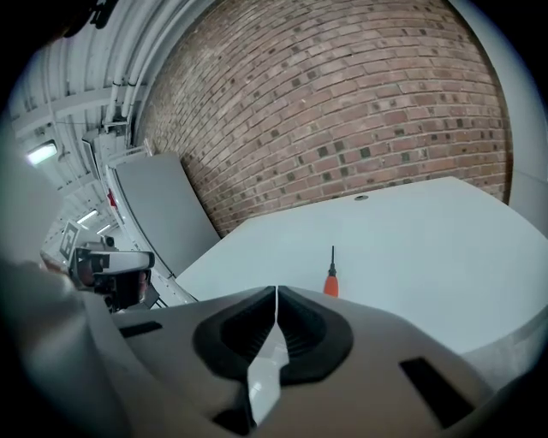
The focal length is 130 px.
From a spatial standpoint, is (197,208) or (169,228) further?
(197,208)

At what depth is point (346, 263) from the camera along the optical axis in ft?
0.817

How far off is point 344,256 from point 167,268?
1024 mm

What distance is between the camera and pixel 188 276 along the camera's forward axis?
472mm

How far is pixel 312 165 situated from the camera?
0.585m

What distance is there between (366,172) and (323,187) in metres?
0.216

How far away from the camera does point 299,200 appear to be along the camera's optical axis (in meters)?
0.707

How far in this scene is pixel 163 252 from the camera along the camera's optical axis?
2.290 ft

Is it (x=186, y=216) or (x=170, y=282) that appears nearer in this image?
(x=170, y=282)

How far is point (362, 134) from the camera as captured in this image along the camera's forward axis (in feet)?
1.396

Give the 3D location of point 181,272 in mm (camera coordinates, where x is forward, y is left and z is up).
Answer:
(774, 686, -362)

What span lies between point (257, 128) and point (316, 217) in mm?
556

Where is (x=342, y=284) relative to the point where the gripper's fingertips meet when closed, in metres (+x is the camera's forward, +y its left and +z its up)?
(0.103, -0.129, -0.062)

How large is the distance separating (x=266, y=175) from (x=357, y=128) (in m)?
0.512

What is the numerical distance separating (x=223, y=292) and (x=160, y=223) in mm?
781

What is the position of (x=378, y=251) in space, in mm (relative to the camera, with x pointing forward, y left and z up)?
(233, -221, -62)

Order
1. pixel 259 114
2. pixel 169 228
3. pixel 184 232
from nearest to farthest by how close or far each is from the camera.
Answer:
pixel 259 114, pixel 169 228, pixel 184 232

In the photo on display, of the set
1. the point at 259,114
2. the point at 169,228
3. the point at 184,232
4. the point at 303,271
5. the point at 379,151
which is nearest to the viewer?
the point at 303,271

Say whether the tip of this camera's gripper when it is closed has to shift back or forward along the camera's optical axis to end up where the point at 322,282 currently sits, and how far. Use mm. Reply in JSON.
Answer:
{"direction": "forward", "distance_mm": 126}

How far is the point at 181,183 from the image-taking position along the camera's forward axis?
877mm

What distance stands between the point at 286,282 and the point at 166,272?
0.897 metres

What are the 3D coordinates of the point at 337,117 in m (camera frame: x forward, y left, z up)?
(0.432, -0.265, 0.451)

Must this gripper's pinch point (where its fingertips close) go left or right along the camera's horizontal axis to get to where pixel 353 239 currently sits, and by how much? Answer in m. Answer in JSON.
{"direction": "right", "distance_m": 0.206}

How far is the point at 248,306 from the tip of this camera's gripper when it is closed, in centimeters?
3.6

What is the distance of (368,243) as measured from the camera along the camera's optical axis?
26.6cm

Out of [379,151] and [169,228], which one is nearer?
[379,151]

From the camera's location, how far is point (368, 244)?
26.4cm
